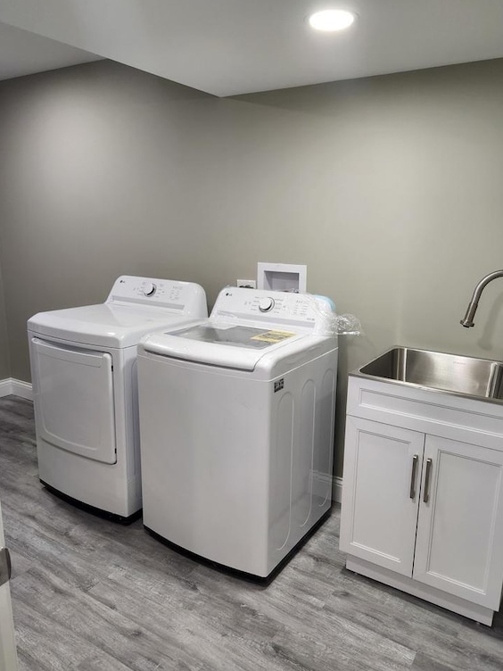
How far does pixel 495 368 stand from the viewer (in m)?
2.16

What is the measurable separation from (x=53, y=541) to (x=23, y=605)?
1.35 feet

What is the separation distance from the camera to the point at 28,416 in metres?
3.86

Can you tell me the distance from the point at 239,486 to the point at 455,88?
6.12 ft

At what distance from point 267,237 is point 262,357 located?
102 cm

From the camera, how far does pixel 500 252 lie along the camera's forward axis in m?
2.12

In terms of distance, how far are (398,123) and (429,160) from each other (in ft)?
0.73

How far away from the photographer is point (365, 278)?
2.48 metres

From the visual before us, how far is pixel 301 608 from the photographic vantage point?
1973 mm

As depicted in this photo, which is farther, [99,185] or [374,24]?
[99,185]

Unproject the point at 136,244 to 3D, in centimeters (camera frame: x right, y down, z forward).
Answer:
(-73, -58, 328)

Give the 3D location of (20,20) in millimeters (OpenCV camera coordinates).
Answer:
(-783, -1064, 1749)

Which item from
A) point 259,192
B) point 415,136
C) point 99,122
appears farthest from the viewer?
point 99,122

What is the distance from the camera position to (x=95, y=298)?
142 inches

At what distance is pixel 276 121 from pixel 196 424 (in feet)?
5.18

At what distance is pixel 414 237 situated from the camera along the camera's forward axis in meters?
2.31

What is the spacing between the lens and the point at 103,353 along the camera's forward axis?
233cm

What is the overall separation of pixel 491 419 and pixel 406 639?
86 centimetres

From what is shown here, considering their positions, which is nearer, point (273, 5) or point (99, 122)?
point (273, 5)

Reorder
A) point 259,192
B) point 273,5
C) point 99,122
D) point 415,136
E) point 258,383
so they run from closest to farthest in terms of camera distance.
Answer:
point 273,5, point 258,383, point 415,136, point 259,192, point 99,122

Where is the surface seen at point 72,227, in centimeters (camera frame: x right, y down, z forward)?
(-125, -75, 360)

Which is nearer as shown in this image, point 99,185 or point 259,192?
point 259,192

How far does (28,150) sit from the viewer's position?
3.70 m
